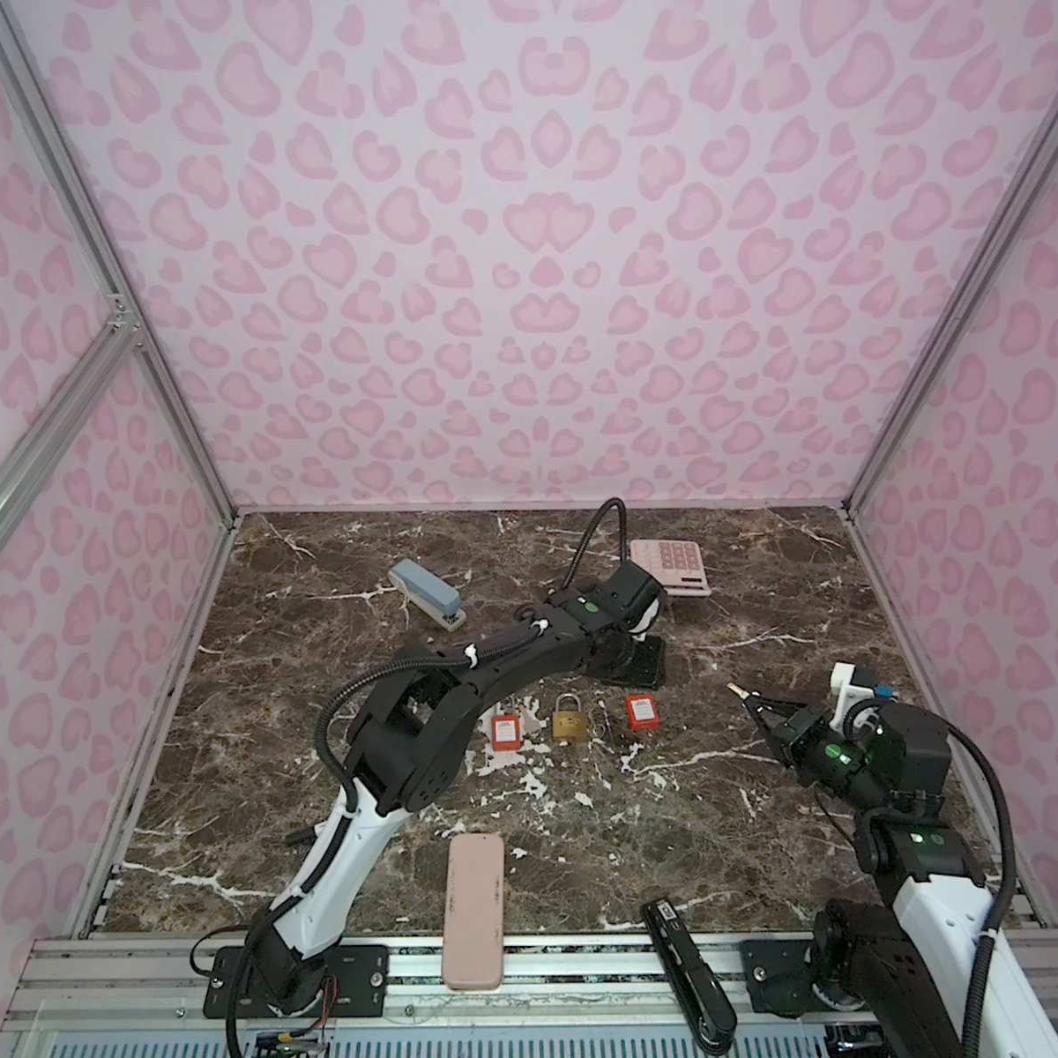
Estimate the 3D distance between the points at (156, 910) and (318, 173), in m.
0.938
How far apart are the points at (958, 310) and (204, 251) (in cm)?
106.4
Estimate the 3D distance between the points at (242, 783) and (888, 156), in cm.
117.2
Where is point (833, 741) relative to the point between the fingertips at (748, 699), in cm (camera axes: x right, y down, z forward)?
5.3, 2.4, -10.4
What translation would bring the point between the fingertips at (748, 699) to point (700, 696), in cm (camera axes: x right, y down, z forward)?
-0.8, 3.1, 17.2
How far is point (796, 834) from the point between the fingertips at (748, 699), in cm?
20.5
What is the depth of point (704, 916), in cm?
79.5
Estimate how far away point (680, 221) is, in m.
0.886
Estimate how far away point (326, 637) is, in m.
1.057
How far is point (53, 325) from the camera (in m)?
0.818
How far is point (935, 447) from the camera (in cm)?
105.9
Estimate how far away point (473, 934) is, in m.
0.755
